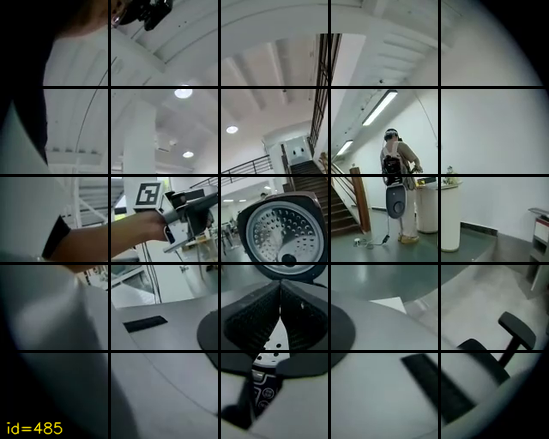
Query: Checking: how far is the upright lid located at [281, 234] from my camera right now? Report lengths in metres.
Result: 0.37
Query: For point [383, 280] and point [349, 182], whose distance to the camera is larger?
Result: point [349, 182]
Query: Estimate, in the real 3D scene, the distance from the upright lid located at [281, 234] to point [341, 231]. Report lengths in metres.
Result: 2.50
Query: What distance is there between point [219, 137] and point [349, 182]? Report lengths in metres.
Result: 7.13
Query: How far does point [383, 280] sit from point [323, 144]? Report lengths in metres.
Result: 3.70
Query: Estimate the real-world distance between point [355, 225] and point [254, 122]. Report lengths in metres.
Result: 6.83
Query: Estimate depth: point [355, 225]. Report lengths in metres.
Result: 2.48
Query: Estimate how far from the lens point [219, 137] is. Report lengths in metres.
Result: 6.11
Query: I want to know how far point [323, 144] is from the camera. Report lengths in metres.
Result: 3.41
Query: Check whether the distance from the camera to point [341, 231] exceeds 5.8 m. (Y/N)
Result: N
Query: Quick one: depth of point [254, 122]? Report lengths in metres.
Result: 5.81
